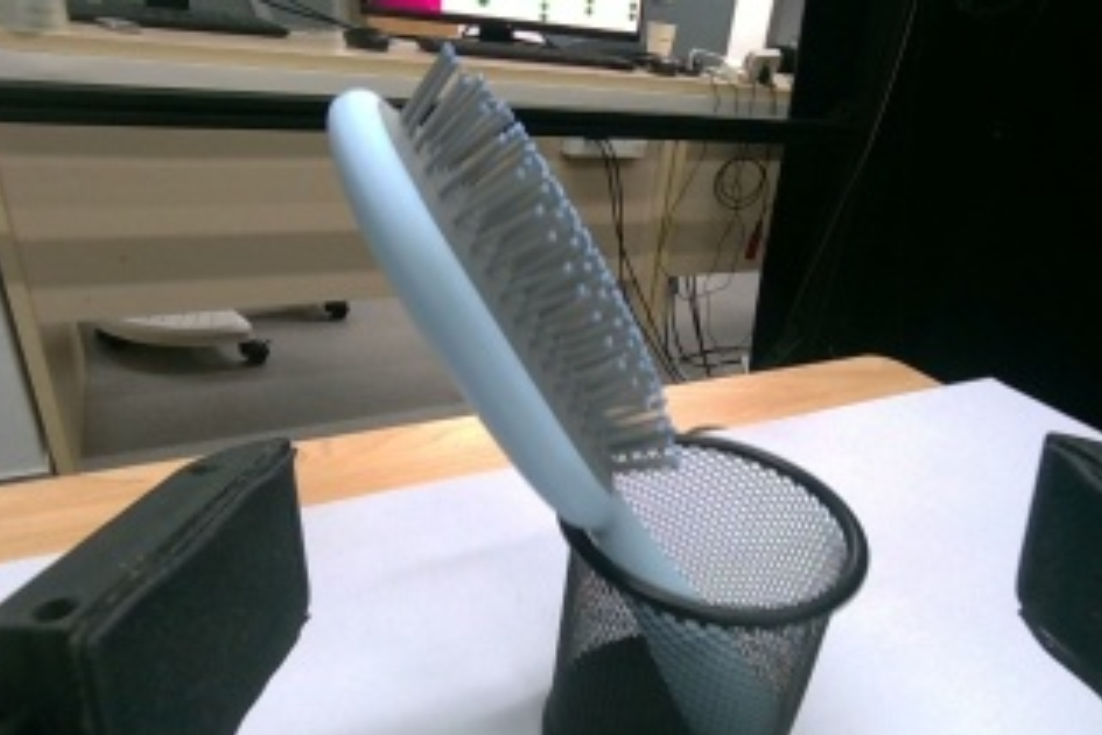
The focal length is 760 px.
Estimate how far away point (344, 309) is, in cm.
212.2
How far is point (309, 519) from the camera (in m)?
0.35
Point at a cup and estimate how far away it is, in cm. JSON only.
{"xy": [757, 533], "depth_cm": 25.0}
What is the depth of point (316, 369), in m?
1.84
